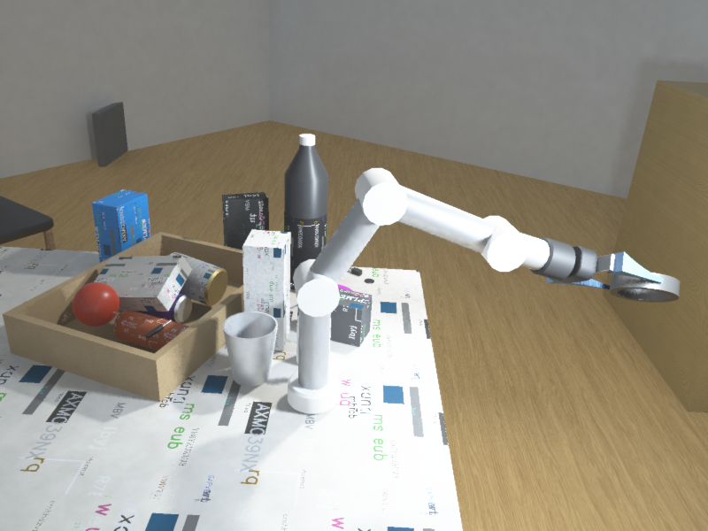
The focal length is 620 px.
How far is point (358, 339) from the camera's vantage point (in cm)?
109.3

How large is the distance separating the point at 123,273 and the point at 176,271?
4.28 inches

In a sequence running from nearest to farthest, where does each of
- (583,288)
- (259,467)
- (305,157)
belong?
(259,467) < (305,157) < (583,288)

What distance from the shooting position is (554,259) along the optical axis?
0.881 m

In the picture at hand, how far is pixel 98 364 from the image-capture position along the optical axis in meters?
0.953

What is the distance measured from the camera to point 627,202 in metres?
2.516

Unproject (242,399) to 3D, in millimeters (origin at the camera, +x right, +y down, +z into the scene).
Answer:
(-171, 206, 949)

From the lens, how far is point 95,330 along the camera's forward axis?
1098mm

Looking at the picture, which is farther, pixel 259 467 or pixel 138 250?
pixel 138 250

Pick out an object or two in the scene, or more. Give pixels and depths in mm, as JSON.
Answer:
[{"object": "box", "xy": [268, 278], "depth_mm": 1017}, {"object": "cup", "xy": [250, 351], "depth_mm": 941}]

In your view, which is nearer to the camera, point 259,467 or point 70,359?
point 259,467

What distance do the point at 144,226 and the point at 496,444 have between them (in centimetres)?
116.4

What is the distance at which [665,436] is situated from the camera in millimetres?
1877

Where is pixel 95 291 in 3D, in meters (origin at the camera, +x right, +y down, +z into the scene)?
(-0.421, 0.042, 1.004)

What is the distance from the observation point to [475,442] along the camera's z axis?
5.939 ft

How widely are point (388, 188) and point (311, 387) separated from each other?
326 mm

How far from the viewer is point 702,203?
1.974m

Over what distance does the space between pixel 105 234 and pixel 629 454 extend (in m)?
1.541
